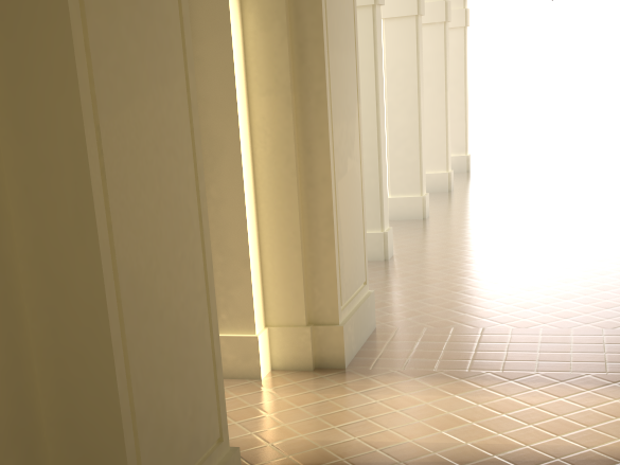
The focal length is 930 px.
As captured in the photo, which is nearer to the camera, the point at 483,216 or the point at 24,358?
the point at 24,358

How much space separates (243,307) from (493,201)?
37.6 feet

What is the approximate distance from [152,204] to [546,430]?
12.3ft

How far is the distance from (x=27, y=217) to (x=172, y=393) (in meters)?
1.30

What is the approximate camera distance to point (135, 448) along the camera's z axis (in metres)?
4.57

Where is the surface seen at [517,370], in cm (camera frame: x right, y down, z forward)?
(189, 126, 850)

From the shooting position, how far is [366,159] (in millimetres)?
13829

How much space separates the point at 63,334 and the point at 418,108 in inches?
534

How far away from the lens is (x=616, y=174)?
72.6 ft

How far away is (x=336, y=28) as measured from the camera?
8.89 metres

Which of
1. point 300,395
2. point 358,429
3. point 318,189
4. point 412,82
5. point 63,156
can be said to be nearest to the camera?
point 63,156

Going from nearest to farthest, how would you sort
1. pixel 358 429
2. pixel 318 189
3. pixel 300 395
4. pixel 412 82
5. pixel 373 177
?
pixel 358 429, pixel 300 395, pixel 318 189, pixel 373 177, pixel 412 82

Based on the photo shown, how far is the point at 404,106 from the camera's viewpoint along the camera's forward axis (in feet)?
57.1

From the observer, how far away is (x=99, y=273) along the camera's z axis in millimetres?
4341

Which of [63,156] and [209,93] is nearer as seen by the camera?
[63,156]

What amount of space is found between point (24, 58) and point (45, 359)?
1424 mm

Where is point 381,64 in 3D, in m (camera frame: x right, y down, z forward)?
(0.99, -2.36, 13.79)

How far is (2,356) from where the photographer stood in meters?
4.27

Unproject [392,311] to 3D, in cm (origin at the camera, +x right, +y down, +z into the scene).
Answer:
(96, 93, 1091)

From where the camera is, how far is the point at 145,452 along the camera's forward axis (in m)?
4.69

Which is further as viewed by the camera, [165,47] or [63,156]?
[165,47]

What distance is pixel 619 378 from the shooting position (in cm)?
810

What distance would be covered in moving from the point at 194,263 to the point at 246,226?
3.08 meters
